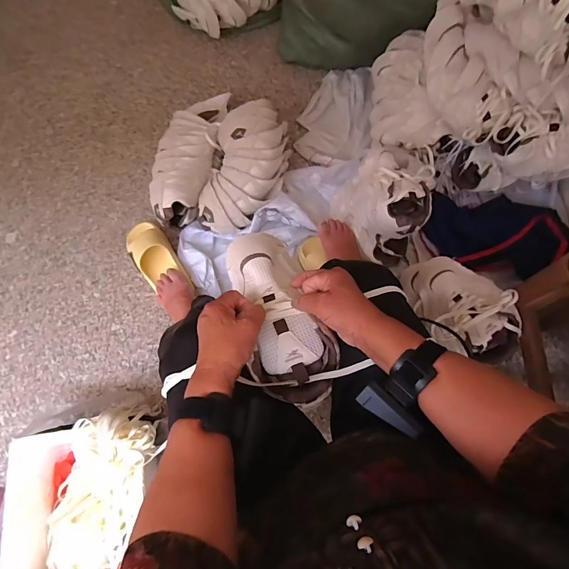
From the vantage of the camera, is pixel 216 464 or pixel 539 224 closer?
pixel 216 464

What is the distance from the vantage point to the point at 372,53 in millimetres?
1097

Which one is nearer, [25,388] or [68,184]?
[25,388]

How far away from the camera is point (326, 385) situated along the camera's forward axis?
0.446 metres

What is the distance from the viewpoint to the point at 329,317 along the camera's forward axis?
0.391 meters

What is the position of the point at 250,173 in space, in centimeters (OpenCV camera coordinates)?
(-8.4, -26.6, 91.9)

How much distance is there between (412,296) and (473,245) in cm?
28.6

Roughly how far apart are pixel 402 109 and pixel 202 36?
768mm

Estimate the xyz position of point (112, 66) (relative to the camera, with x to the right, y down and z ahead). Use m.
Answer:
(-0.564, -0.702, 1.258)

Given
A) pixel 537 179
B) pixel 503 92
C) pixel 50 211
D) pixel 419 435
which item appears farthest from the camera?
pixel 50 211

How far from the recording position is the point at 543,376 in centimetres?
61.0

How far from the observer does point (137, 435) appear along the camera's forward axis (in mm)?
634

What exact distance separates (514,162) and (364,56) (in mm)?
560

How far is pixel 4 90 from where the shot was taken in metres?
1.186

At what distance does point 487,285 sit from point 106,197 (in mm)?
988

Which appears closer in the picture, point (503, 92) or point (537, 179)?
point (503, 92)

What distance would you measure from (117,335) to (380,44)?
1.041m

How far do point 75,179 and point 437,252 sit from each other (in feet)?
3.375

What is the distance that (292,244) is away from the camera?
0.967 metres

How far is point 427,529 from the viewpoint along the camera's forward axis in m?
0.224

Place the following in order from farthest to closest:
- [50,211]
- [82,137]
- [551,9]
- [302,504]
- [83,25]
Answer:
[83,25] → [82,137] → [50,211] → [551,9] → [302,504]

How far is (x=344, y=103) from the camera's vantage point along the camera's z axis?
1134 mm

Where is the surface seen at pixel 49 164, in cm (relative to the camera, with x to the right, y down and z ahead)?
(-68.8, -34.1, 109.1)
